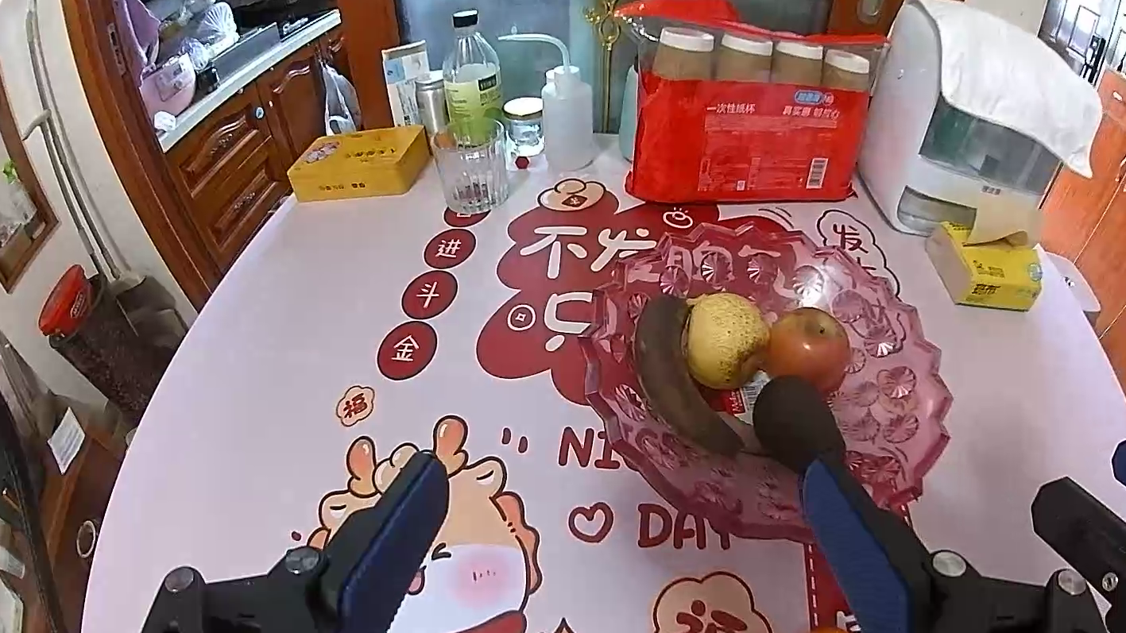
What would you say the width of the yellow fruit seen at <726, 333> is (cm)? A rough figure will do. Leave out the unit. 6
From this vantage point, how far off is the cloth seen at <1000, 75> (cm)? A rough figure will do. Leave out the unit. 35
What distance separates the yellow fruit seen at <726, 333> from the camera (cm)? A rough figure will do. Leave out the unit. 33
